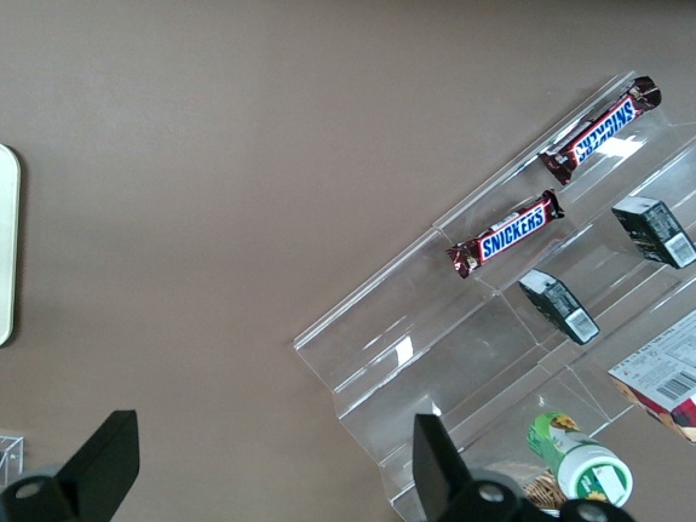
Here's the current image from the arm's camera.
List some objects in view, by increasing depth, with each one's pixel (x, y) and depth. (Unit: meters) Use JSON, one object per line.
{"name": "small black box", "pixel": [550, 296], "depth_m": 0.461}
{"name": "chocolate bar", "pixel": [466, 257], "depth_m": 0.527}

